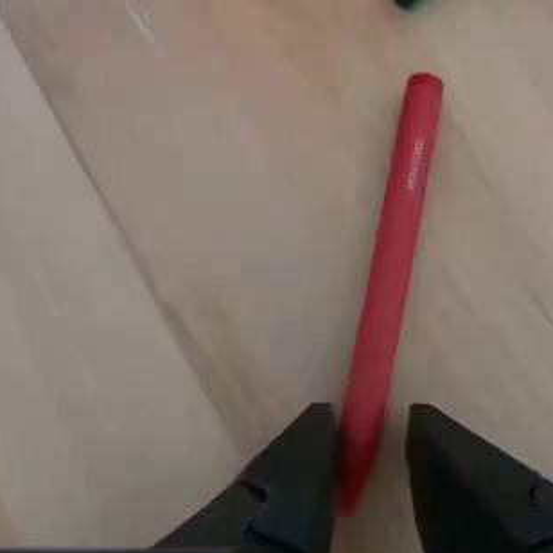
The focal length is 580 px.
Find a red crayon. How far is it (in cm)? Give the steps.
Pixel: (392, 270)
Endpoints: (345, 513), (426, 72)
Apparent size = sqrt((426 - 345)^2 + (513 - 72)^2) = 448 px
Physical size ≈ 8.5 cm
Depth = focal length * physical size / apparent size = 580 * 8.5 / 448 = 11.0 cm
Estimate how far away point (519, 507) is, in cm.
6.7
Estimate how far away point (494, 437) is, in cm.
10.6
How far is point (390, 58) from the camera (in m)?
0.12
